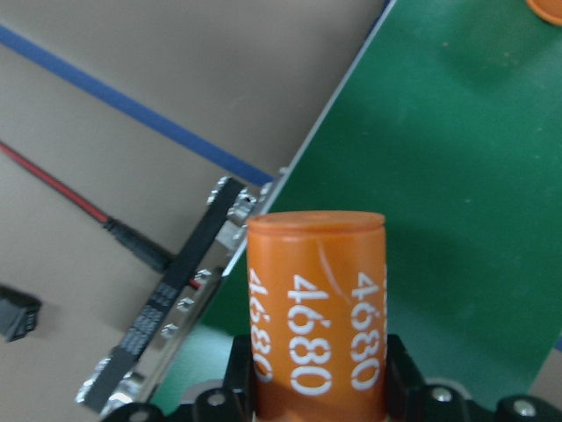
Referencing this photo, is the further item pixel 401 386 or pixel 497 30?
pixel 497 30

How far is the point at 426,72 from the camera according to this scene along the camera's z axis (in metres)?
0.19

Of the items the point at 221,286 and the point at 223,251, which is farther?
the point at 223,251

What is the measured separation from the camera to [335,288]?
112 millimetres

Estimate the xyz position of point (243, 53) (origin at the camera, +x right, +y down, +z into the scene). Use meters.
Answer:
(-0.025, -0.101, 0.258)

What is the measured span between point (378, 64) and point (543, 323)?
141 mm

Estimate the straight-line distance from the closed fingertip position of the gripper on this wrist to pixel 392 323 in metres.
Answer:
0.04

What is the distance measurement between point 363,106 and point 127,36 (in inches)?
6.37

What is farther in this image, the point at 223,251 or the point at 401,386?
the point at 223,251

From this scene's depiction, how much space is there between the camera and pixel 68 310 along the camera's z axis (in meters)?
0.25

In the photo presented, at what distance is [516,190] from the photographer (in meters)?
0.19

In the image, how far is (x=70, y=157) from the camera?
9.83 inches

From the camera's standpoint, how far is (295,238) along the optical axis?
0.11m

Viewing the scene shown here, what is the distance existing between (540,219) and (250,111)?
6.70 inches

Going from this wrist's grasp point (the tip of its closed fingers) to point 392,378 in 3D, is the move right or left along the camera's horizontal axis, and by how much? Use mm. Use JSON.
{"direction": "right", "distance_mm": 20}

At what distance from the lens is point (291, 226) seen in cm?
11.3

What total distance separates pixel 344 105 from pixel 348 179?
1.32 inches

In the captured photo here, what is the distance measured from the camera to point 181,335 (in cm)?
18.1

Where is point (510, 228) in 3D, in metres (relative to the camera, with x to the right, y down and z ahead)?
(0.105, 0.007, 0.187)

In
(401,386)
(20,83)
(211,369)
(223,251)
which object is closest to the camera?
(401,386)

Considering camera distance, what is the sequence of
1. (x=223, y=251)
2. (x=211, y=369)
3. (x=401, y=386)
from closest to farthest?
(x=401, y=386) < (x=211, y=369) < (x=223, y=251)

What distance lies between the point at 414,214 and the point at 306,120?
0.11m

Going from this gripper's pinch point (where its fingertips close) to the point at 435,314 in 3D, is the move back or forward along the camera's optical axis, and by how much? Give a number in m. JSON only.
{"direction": "forward", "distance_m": 0.024}

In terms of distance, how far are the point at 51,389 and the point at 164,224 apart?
121 millimetres

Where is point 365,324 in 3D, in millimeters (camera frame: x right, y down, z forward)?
(23, 32, 116)

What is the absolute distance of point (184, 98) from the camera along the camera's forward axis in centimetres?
25.5

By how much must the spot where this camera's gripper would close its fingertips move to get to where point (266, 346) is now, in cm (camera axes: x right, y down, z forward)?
(-1.7, -1.8, -4.1)
